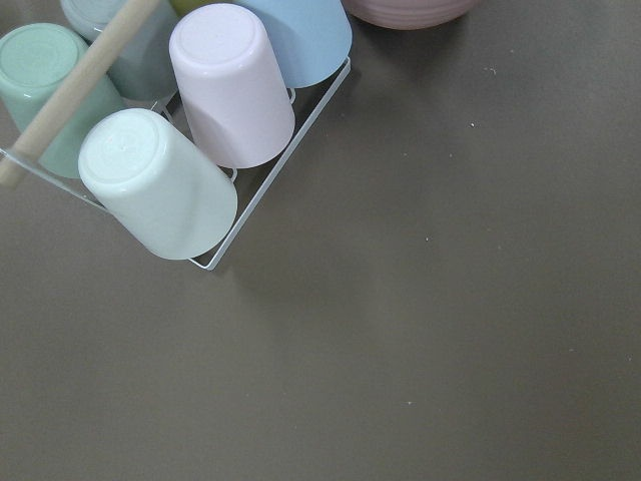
(1) From the camera, how far is point x=94, y=334?
1. 69.8 cm 2. 210.9 cm 3. 121.3 cm 4. 40.1 cm
Solution: 4
(2) which one is more distant point x=390, y=430 or point x=26, y=94
1. point x=390, y=430 2. point x=26, y=94
Solution: 1
(3) Point x=296, y=421 is how far from the camera?
1. 64.8 cm 2. 37.6 cm 3. 111.9 cm
Solution: 2
